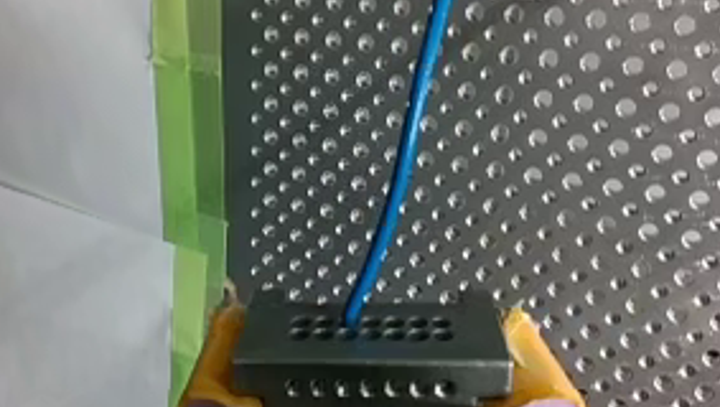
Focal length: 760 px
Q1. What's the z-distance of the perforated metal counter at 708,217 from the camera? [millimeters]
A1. 374 mm.

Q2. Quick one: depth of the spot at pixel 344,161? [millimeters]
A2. 448 mm.

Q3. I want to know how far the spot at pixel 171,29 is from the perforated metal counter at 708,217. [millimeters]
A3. 323 mm.

